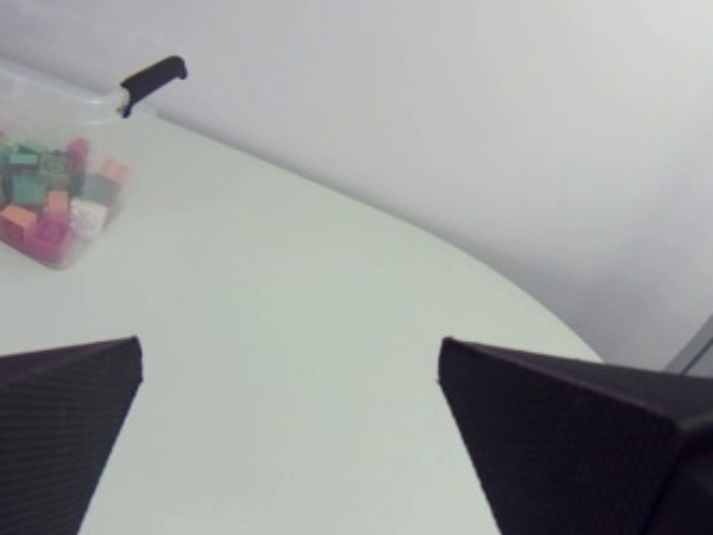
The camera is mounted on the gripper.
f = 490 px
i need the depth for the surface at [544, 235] 73.9 centimeters
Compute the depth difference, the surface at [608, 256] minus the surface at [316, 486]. 41.3 centimeters
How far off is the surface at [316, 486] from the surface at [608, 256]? 63.7 centimeters
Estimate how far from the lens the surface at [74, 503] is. 6.8 centimeters
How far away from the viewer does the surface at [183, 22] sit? 60.3 centimeters
